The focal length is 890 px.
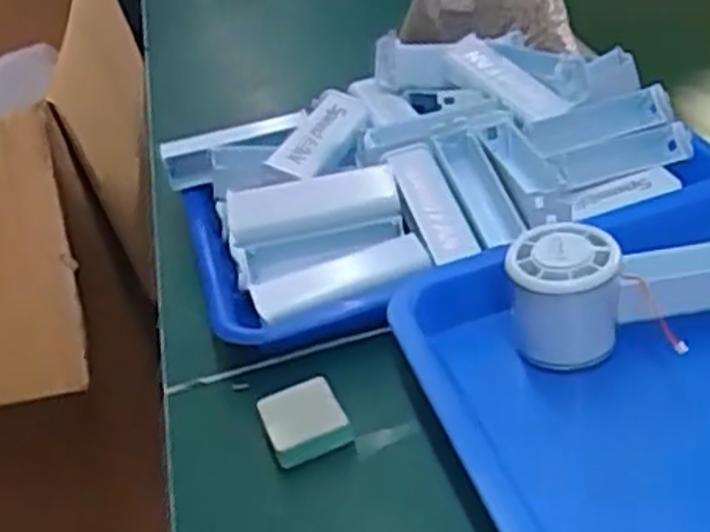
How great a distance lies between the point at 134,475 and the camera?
2.448 ft

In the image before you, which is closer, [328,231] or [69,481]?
[328,231]

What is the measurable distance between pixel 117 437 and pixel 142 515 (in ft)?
0.264

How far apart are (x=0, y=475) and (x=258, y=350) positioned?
36.7 cm

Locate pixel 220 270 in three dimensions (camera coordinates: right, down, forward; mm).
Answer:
(-80, 3, 568)

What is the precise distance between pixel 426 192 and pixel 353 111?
9.3 cm

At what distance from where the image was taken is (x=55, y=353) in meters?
0.547

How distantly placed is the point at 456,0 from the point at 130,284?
337 mm

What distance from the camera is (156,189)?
0.650 meters

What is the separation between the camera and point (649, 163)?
571mm

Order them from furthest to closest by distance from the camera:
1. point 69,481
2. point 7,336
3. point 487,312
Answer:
point 69,481, point 7,336, point 487,312

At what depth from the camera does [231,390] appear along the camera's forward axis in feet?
1.635

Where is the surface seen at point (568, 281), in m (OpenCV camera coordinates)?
(0.102, 0.007, 0.415)

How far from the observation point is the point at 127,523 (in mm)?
775

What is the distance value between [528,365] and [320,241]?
5.99 inches

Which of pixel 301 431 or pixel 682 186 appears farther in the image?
pixel 682 186

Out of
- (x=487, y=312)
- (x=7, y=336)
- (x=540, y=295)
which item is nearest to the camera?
(x=540, y=295)

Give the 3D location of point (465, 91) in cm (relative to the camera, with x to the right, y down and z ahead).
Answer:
(7.6, -11.8, 60.1)

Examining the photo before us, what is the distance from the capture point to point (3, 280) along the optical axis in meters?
0.527

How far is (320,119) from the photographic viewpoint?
0.616 metres

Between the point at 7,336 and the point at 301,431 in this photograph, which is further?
the point at 7,336

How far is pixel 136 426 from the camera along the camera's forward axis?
72.8 cm

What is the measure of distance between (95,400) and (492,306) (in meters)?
0.368
